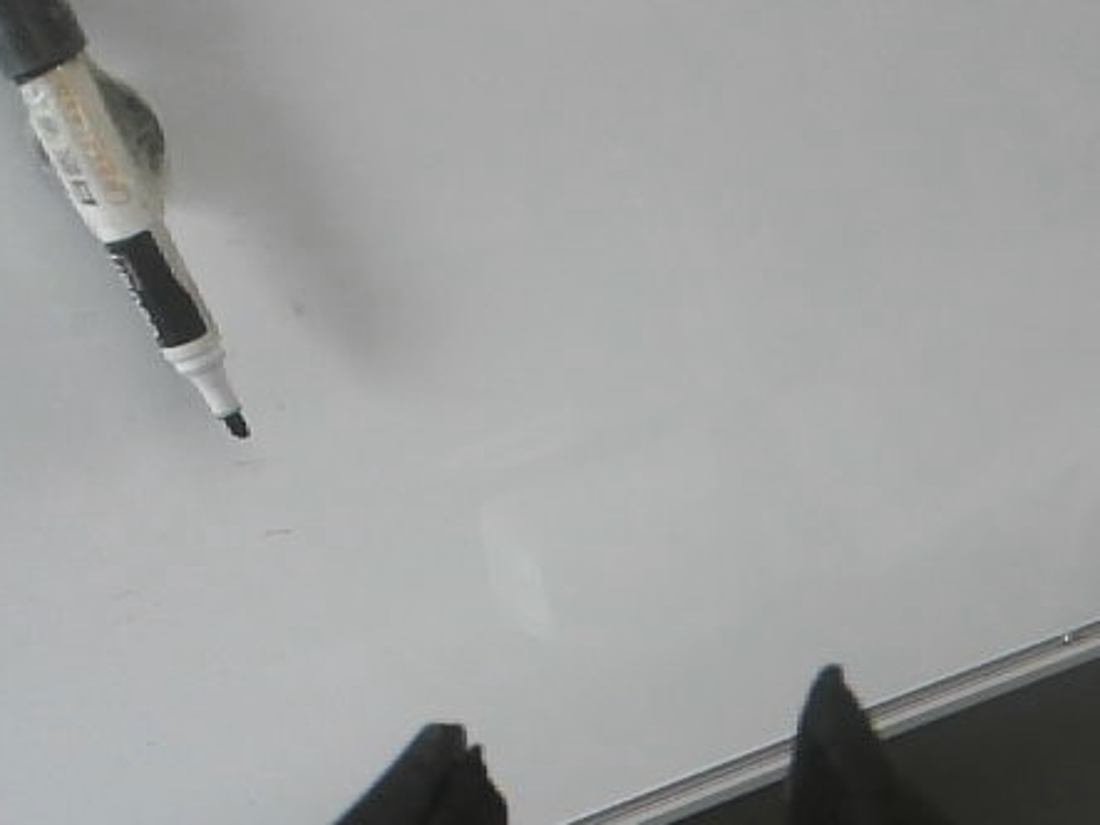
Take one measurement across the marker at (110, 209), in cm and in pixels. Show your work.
Physical size ≈ 1.9 cm
Endpoints: (84, 223), (156, 185)
Apparent size = √((156 − 84)² + (223 − 185)²) = 81 px
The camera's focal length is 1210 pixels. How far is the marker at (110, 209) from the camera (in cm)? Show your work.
Depth = focal length × physical size / apparent size = 1210 × 1.9 / 81 = 28.4 cm
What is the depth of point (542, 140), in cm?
33.1
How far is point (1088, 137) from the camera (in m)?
0.376
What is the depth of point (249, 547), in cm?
36.3
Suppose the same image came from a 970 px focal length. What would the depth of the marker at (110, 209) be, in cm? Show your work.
Depth = focal length × physical size / apparent size = 970 × 1.9 / 81 = 22.8 cm
